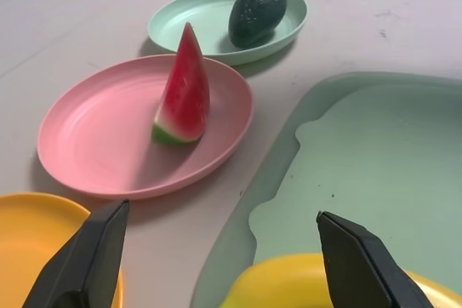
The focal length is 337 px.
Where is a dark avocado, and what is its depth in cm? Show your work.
Position in the image: (257, 15)
Endpoints: (229, 22), (280, 22)
Size in the image = 280 - 229 = 51 px
True size ≈ 6.0 cm
Distance from the camera = focal length * true size / size in the image = 337 * 6.0 / 51 = 39.6 cm
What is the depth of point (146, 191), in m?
0.240
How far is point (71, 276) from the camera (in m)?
0.082
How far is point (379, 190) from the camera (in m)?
0.235
